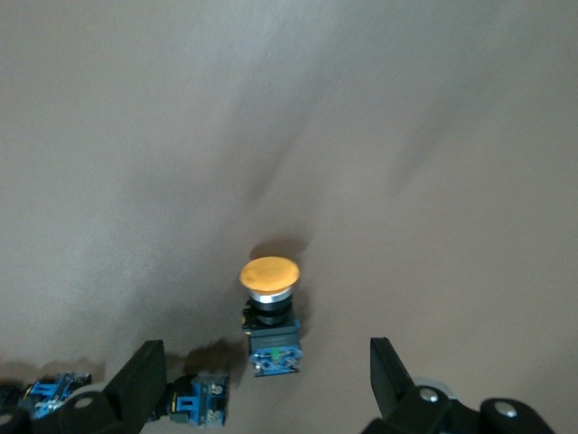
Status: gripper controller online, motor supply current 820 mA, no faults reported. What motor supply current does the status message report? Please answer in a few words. 820 mA
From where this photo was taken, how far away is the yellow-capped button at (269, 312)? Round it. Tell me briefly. Somewhere near 23 cm.
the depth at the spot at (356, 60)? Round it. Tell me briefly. Looks like 22 cm.
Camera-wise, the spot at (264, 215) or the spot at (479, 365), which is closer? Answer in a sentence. Pretty sure it's the spot at (264, 215).
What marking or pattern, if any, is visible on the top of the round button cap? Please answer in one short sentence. The top of the cap appears plain, with no visible marking or pattern.
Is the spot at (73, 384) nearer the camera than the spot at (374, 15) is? no
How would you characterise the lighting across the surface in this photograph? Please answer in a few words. Dim and uneven, with soft shadows
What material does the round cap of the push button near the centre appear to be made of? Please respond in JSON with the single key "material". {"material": "plastic"}
